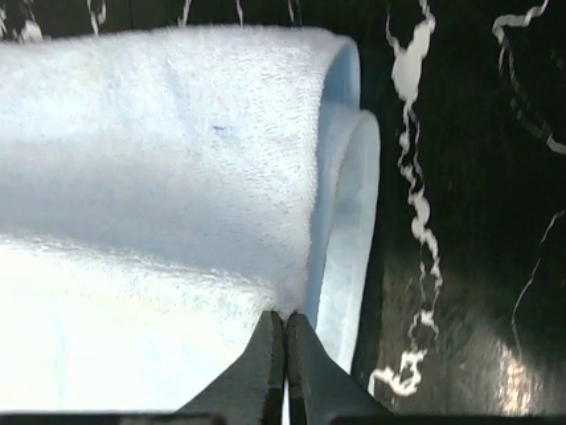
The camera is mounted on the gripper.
In this photo, of point <290, 213> and point <40, 178>, the more distant one is point <40, 178>.
Looking through the camera, point <410, 135> is about 19.9 cm away.
Point <496, 118> appears at a camera distance of 18.6 cm.
The range from the camera to point <230, 330> is 15.1 cm.
Measured from the camera, point <460, 111> is 19.0 cm away.
Taking depth into account, point <290, 213> and point <385, 203> are 5.5 cm apart.
Point <385, 203> sits 20.7 cm from the camera.
